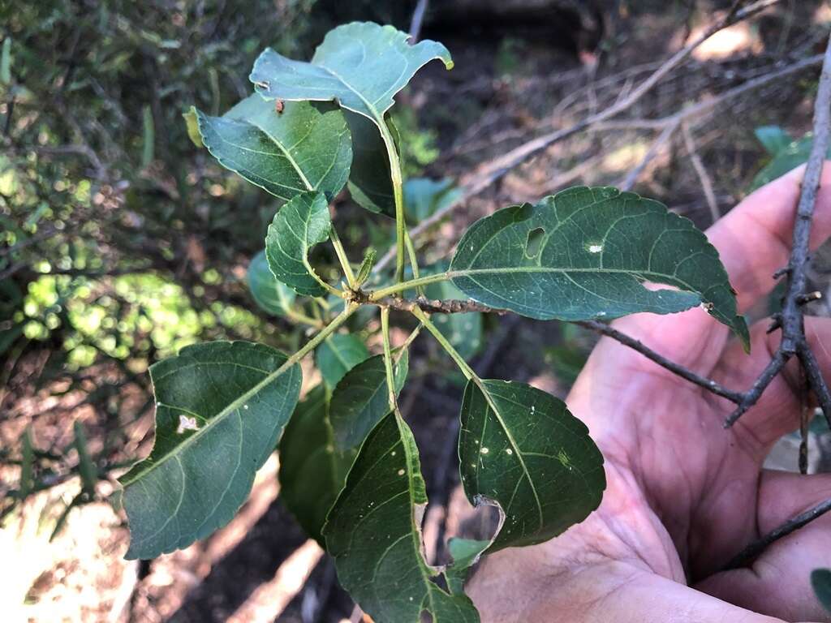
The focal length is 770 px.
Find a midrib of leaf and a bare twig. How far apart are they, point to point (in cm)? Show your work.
Midrib of leaf: pixel (247, 394), depth ≈ 20.5 cm
Bare twig: pixel (662, 361), depth ≈ 22.5 cm
Difference in the image plane ≈ 11.7 cm
Depth difference = 22.5 − 20.5 = 2.0 cm
Total distance = √(difference in the image plane² + depth difference²) = √(11.7² + 2.0²) = 11.9 cm
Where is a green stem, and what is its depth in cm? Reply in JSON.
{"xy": [397, 198], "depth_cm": 20.4}
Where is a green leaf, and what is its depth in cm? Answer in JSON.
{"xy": [592, 260], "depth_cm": 19.6}
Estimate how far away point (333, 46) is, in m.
0.24
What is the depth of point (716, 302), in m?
0.19
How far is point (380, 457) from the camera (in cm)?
19.7
